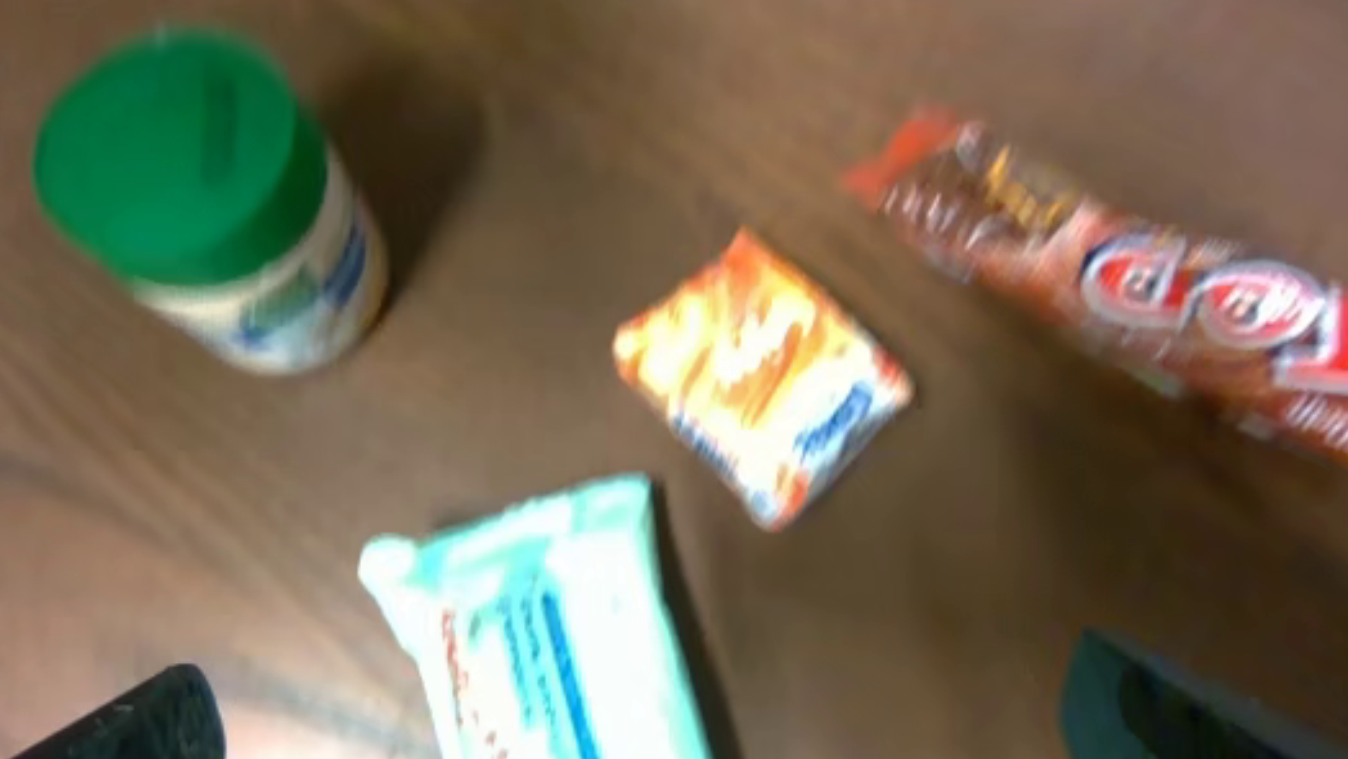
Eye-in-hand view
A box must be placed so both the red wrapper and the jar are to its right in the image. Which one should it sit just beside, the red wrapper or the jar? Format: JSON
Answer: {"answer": "the jar"}
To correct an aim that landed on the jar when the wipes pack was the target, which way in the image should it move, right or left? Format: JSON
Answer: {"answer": "right"}
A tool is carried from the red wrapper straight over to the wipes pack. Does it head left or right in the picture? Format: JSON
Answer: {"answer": "left"}
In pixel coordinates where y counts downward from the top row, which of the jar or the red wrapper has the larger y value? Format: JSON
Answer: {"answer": "the red wrapper"}
